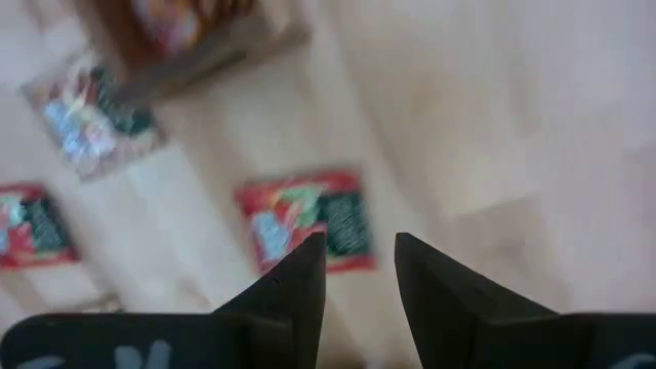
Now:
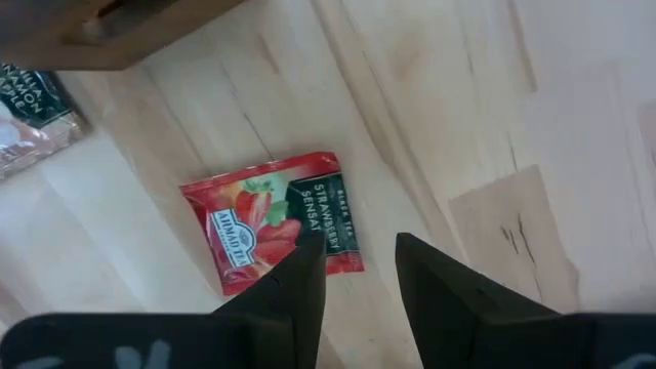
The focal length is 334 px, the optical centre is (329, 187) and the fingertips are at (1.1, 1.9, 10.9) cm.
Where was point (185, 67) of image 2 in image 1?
[241, 99]
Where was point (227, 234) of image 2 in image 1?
[266, 231]
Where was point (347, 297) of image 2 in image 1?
[365, 294]
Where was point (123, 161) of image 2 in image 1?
[190, 168]
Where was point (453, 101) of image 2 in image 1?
[458, 136]
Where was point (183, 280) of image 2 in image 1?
[230, 265]
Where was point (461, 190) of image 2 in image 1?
[463, 208]
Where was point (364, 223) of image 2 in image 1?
[378, 231]
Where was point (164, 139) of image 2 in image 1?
[223, 153]
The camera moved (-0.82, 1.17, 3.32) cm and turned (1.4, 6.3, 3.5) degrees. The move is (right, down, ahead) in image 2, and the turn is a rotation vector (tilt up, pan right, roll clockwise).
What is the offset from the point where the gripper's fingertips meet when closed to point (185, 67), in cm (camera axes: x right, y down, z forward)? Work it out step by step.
In image 1: (241, 99)
Lens distortion: small
With the camera's turn undone = (241, 99) rotated by (-1.4, -6.3, -3.5) degrees = (196, 111)
Shift in y = 111 − 67 = 44 px
Pixels from centre = 111 − 187 = -76 px
Depth = (focal length × move down − pixels from centre × move ahead) / shift = (334 × 1.17 − (-76) × 3.32) / 44 = (390.78 − (-252.32)) / 44 = 643.1 / 44 = 14.6 cm
Right of the camera = (x − centre x) × depth / focal length = (185 − 329) × 14.6 / 334 = -6.3 cm
Down from the camera = (y − centre y) × depth / focal length = (67 − 187) × 14.6 / 334 = -5.2 cm
From the fingertips = (right, down, depth) − fingertips = (-6.3, -5.2, 14.6) − (1.1, 1.9, 10.9) = (-7.4, -7.1, 3.7) cm
Between the fingers? no
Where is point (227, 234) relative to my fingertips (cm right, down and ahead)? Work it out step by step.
In image 1: (266, 231)
Lens distortion: small
With the camera's turn undone = (266, 231) rotated by (-1.4, -6.3, -3.5) degrees = (230, 246)
Shift in y = 246 − 234 = 12 px
Pixels from centre = 246 − 187 = 59 px
Depth = (focal length × move down − pixels from centre × move ahead) / shift = (334 × 1.17 − 59 × 3.32) / 12 = (390.78 − 195.88) / 12 = 194.9 / 12 = 16.2 cm
Right of the camera = (x − centre x) × depth / focal length = (227 − 329) × 16.2 / 334 = -4.9 cm
Down from the camera = (y − centre y) × depth / focal length = (234 − 187) × 16.2 / 334 = 2.3 cm
From the fingertips = (right, down, depth) − fingertips = (-4.9, 2.3, 16.2) − (1.1, 1.9, 10.9) = (-6.0, 0.4, 5.3) cm
Between the fingers? no
